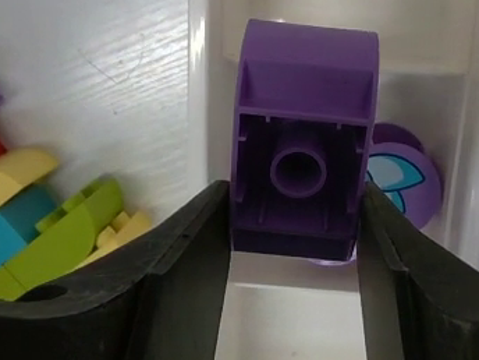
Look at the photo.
So how far away from us is the purple brick at (307,78) in this picture? No need to be exact. Answer: The purple brick at (307,78) appears at a camera distance of 12 cm.
how wide is the purple brick at (307,78), more than 6 cm? Answer: No.
distance from camera to the blue brick at (6,232)? No need to be exact. Answer: Measured from the camera, the blue brick at (6,232) is 22 cm away.
The purple brick at (307,78), length end to end? No need to be exact. Answer: In real life, the purple brick at (307,78) is about 6 cm long.
Give me the direct distance from the blue brick at (6,232) to the purple brick at (307,78). No need to be exact. Answer: Between the blue brick at (6,232) and the purple brick at (307,78), the distance is 17 cm.
